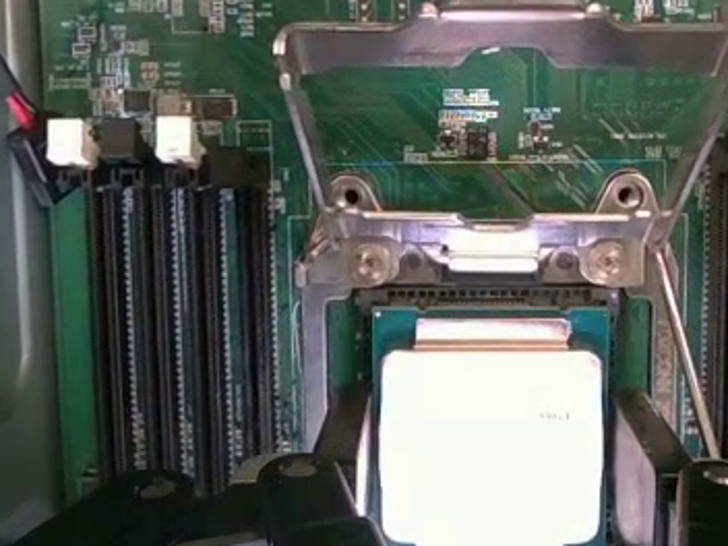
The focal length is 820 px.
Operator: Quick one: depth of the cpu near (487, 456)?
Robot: approx. 151 mm
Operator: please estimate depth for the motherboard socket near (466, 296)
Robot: approx. 162 mm
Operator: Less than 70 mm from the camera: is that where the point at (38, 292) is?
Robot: no
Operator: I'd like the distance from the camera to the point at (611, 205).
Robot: approx. 160 mm
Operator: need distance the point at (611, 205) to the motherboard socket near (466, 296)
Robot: approx. 34 mm
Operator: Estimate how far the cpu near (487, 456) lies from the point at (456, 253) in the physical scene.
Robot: approx. 39 mm
